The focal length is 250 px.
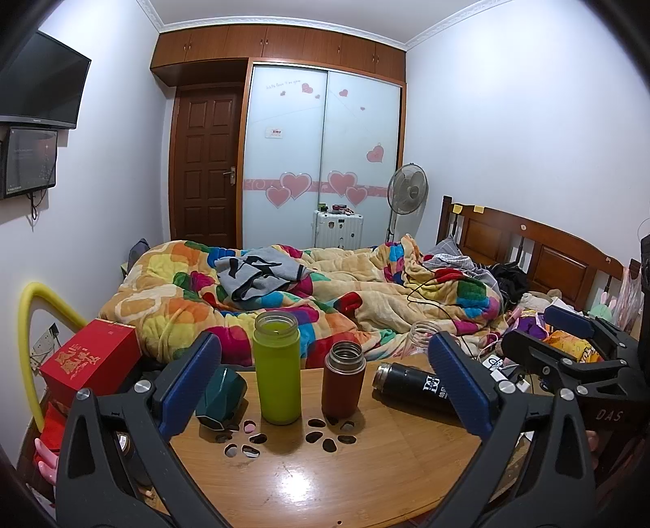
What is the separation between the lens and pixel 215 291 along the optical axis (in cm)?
90.1

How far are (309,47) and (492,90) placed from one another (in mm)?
1641

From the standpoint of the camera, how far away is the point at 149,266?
86.3cm

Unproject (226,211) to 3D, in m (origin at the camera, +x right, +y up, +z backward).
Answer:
(-1.111, 0.570, -2.615)

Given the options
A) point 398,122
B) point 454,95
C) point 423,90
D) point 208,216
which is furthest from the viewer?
point 208,216

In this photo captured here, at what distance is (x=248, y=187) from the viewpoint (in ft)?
6.872

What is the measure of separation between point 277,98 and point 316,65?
49.2cm

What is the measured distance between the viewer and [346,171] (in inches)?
87.90

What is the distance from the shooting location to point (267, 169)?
2.085 m

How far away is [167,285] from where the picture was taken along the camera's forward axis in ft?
2.422

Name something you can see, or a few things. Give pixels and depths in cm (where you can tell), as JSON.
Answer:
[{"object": "red box", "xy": [94, 358]}, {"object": "patchwork blanket", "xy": [284, 293], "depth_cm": 83.1}, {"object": "brown cup", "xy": [343, 384], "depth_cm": 31.9}, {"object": "wooden table", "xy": [366, 479]}, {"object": "taller green cup", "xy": [278, 368], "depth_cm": 28.8}, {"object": "dark green faceted cup", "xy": [219, 400], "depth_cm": 29.4}]

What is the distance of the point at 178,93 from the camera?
6.538ft

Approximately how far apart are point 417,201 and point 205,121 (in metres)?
2.363

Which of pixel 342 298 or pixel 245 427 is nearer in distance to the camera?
pixel 245 427

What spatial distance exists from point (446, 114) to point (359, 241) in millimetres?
1295

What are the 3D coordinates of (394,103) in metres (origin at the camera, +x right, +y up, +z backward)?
(0.702, 1.605, -2.080)

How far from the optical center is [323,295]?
2.978 ft

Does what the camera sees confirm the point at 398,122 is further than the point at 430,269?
Yes
